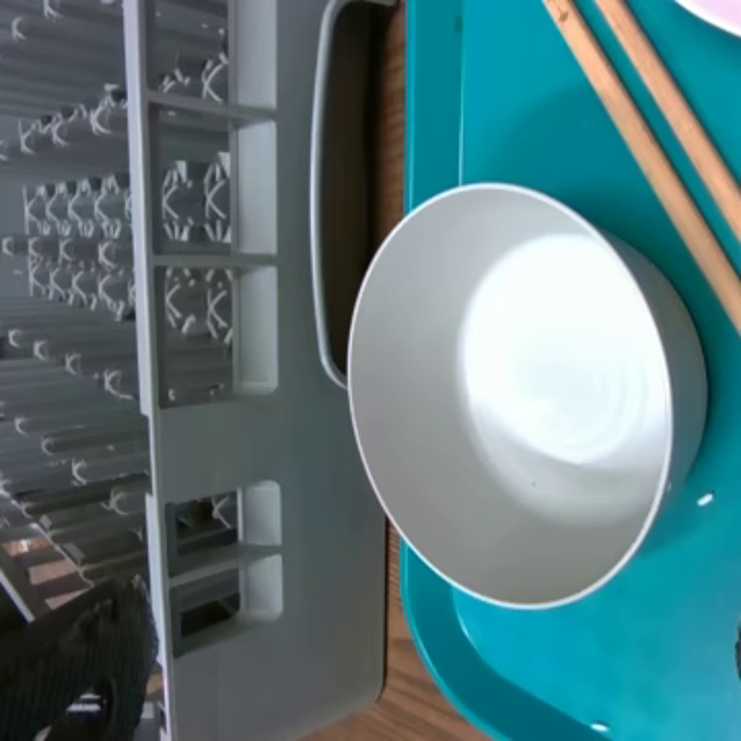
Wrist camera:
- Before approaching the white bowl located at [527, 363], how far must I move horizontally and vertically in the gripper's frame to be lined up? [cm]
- right by 2.9 centimeters, down by 2.6 centimeters
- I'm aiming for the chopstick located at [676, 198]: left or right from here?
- right
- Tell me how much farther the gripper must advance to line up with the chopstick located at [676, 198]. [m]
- approximately 0.122 meters
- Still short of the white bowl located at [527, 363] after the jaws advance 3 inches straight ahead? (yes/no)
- yes
